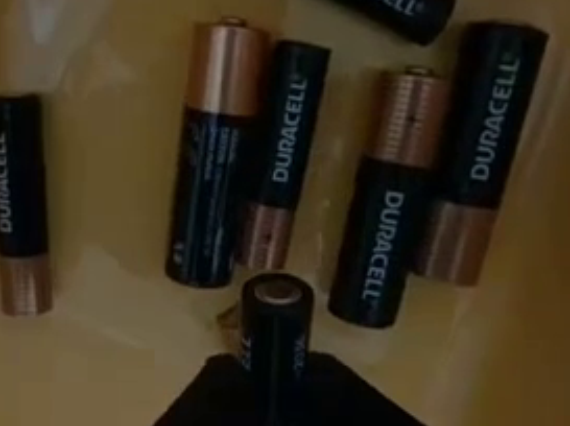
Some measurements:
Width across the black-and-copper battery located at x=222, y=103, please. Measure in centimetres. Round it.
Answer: 1 centimeter
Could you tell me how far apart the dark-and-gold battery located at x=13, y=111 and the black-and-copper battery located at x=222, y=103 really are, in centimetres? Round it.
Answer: 4 centimeters
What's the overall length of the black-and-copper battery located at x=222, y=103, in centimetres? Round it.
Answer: 5 centimeters
